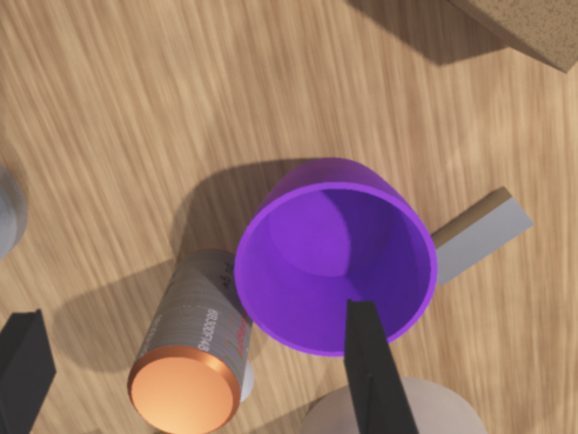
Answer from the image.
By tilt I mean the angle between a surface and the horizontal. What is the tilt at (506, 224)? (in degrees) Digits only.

0

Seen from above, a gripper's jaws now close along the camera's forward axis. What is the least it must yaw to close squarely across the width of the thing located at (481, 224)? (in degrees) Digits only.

42

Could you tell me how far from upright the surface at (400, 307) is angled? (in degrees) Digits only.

7

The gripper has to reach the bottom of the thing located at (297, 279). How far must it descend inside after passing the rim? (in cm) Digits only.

7.2

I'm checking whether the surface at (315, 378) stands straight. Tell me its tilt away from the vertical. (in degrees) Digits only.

90

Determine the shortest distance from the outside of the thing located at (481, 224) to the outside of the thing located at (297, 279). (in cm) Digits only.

1.5

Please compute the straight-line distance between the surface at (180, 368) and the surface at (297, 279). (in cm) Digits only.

12.2

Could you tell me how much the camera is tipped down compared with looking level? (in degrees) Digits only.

65

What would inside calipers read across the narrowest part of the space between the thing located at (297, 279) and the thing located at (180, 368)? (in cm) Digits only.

1.1

